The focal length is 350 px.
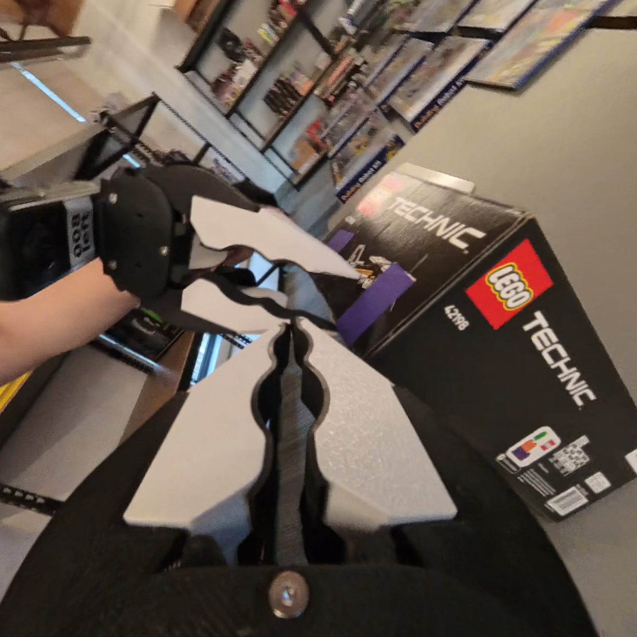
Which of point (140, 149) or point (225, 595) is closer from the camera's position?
point (225, 595)

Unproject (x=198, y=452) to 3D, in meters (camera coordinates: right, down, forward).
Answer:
(-0.027, 0.030, 0.073)

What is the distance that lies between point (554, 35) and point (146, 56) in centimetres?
501.2

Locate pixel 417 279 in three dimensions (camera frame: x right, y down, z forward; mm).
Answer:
(44, -16, 166)

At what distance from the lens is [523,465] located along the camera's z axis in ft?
0.740

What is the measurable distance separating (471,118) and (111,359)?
2.201 meters

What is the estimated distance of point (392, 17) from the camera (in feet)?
7.031

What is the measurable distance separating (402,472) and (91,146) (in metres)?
3.253

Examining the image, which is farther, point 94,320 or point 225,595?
point 94,320

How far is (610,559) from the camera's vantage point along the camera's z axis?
0.252 metres

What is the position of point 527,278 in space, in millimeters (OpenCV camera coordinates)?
(88, -16, 158)

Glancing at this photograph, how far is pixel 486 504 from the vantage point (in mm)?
65

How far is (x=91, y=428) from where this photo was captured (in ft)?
5.771

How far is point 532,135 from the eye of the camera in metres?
0.612

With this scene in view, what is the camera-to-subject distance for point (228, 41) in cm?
411.7

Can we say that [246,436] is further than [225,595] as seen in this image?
Yes

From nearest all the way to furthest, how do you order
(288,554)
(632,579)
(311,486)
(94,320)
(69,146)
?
(311,486), (632,579), (94,320), (288,554), (69,146)

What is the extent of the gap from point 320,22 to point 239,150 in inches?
64.81

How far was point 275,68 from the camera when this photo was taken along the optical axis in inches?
174.32

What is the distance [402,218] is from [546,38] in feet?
2.557

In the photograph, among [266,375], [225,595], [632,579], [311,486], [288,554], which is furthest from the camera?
[288,554]

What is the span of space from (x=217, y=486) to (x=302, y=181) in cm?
491.6

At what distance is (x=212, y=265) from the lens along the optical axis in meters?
0.234
